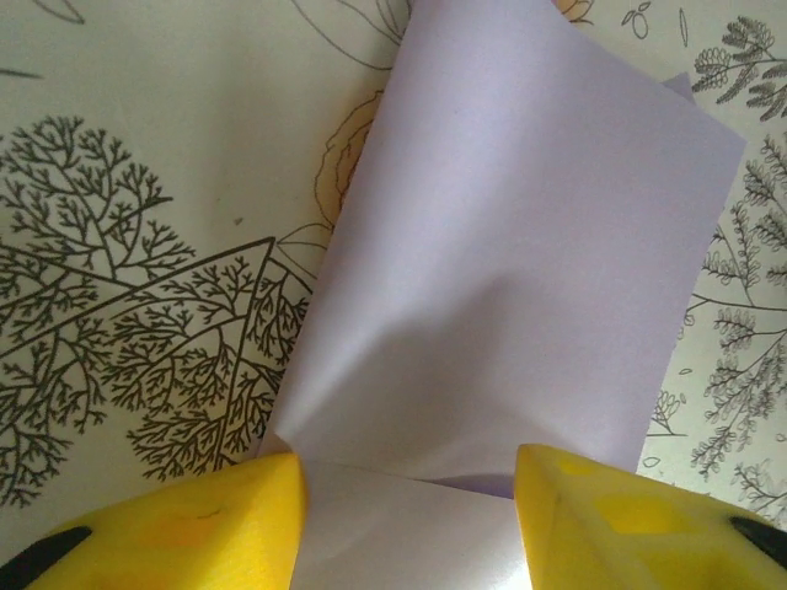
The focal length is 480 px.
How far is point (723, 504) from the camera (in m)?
0.067
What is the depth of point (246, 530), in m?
0.066
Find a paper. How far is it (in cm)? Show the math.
Position in the image: (534, 203)
Edge pixels: (440, 480), (589, 42)
Size in the image = sqrt((589 - 440)^2 + (480 - 42)^2) = 463 px
Physical size: about 10.1 cm
Distance = focal length * physical size / size in the image = 480 * 10.1 / 463 = 10.5 cm
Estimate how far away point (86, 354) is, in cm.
7.7
